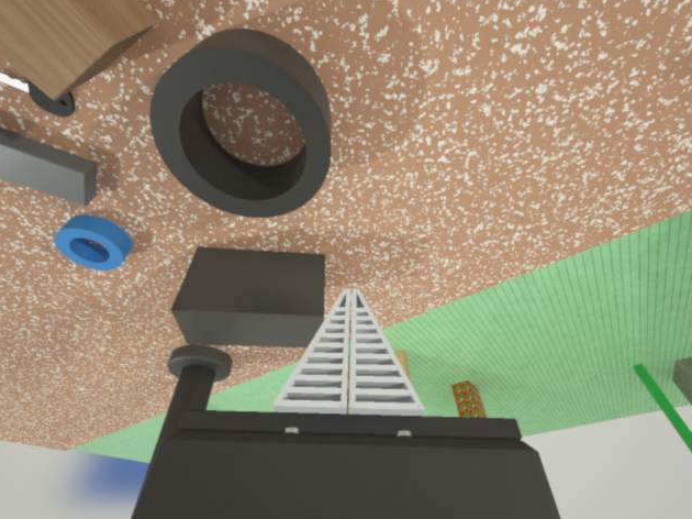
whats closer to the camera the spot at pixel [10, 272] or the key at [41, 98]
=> key at [41, 98]
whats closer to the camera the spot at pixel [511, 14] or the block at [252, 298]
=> spot at pixel [511, 14]
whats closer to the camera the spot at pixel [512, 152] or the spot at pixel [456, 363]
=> spot at pixel [512, 152]
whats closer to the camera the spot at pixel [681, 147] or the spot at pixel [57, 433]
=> spot at pixel [681, 147]
